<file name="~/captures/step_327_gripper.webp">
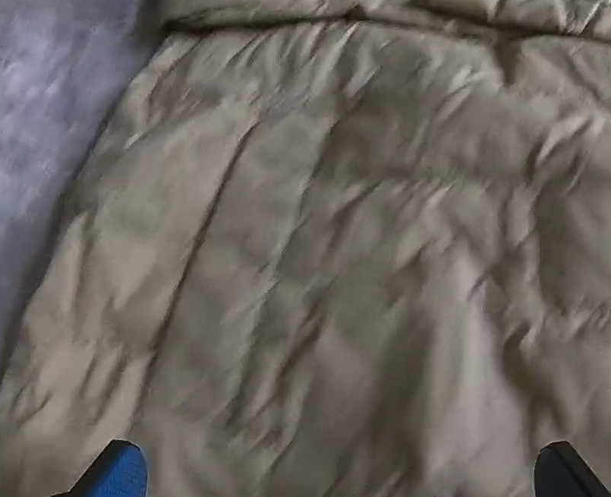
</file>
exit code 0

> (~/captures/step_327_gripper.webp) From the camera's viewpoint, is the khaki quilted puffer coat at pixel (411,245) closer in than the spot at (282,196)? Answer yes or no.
yes
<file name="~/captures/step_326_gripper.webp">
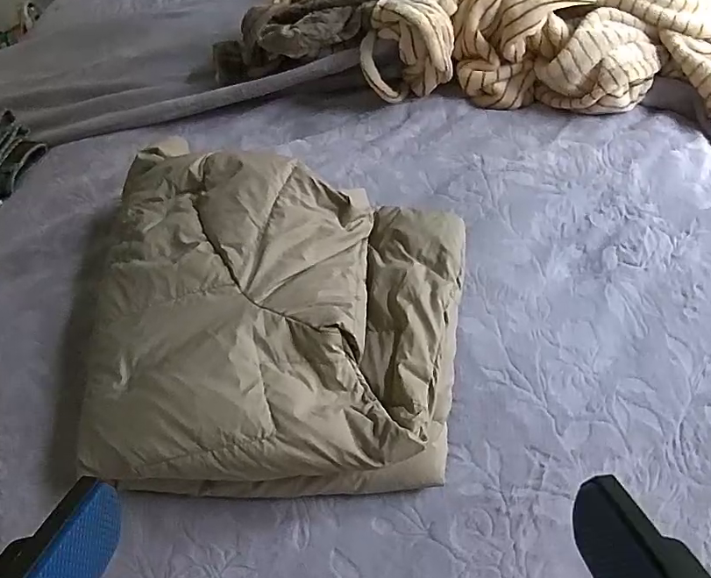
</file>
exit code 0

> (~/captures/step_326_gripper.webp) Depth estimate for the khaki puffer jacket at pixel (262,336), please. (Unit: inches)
13.4 in
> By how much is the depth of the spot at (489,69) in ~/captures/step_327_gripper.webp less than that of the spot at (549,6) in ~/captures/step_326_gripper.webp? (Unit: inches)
13.6 in
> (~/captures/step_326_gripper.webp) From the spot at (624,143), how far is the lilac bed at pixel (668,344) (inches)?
11.5 in
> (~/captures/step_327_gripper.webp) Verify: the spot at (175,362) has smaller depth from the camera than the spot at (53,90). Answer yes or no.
yes
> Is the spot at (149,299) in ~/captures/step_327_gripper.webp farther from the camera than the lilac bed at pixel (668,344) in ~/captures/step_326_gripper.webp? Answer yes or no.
no
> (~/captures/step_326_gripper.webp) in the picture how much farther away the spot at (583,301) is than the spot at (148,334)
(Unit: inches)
3.4 in
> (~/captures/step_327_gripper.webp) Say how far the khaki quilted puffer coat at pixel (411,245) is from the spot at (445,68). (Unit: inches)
4.1 in
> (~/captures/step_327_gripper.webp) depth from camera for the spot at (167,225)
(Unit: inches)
7.8 in
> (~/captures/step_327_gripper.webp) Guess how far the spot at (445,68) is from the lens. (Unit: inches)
8.5 in
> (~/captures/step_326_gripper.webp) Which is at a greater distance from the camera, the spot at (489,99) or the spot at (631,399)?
the spot at (489,99)
